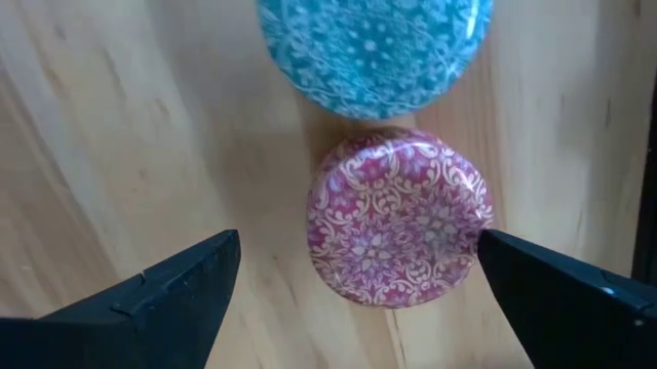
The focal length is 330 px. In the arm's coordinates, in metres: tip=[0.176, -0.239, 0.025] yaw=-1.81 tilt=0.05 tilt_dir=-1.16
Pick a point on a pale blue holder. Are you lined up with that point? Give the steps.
Pale blue holder: pixel (372, 46)
Going straight down, the gripper lands at: (366, 240)
Gap right in the picture ≈ -0.001 m
Gap up in the picture ≈ 0.059 m
Picture right, in the arm's axes = (cos(yaw), sin(yaw)) = (cos(-1.81), sin(-1.81)) = (-0.237, -0.972)
Picture up, in the arm's axes = (-sin(yaw), cos(yaw)) = (0.972, -0.237)
Move = gap right × picture right + gap up × picture up = -0.001 × (-0.237, -0.972) + 0.059 × (0.972, -0.237) = (0.058, -0.013) m
New position = tip + move = (0.176, -0.239) + (0.058, -0.013) = (0.234, -0.252) m
Length of the move = √(0.058² + (-0.013)²) = 0.059 m
Lined up (within 0.02 m)? 0.059 ≥ 0.02, so no
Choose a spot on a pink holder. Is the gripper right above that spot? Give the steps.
Pink holder: pixel (399, 217)
Going straight down, the gripper lands at: (366, 240)
Gap right in the picture ≈ 0.010 m
Gap up in the picture ≈ 0.009 m
Picture right, in the arm's axes = (cos(yaw), sin(yaw)) = (cos(-1.81), sin(-1.81)) = (-0.237, -0.972)
Picture up, in the arm's axes = (-sin(yaw), cos(yaw)) = (0.972, -0.237)
Move = gap right × picture right + gap up × picture up = 0.010 × (-0.237, -0.972) + 0.009 × (0.972, -0.237) = (0.006, -0.012) m
New position = tip + move = (0.176, -0.239) + (0.006, -0.012) = (0.182, -0.251) m
Length of the move = √(0.006² + (-0.012)²) = 0.013 m
Lined up (within 0.02 m)? 0.013 < 0.02, so yes
